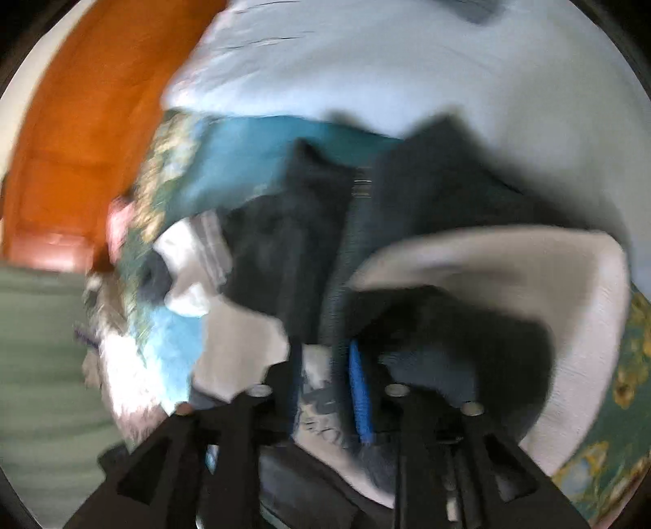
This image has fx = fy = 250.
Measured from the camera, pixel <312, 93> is 18.2 centimeters away.
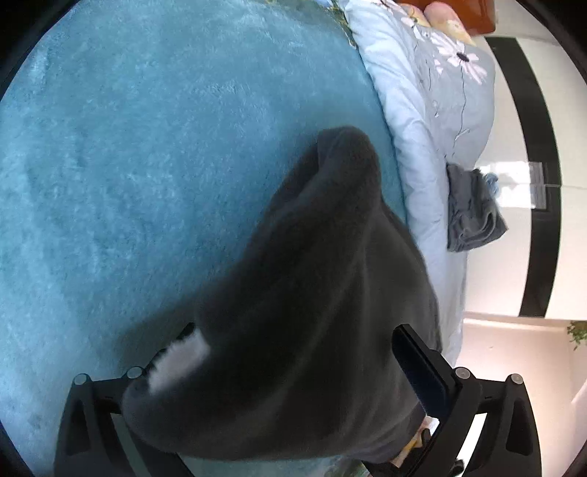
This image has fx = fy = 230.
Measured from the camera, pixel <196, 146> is 10.0 centimeters away.
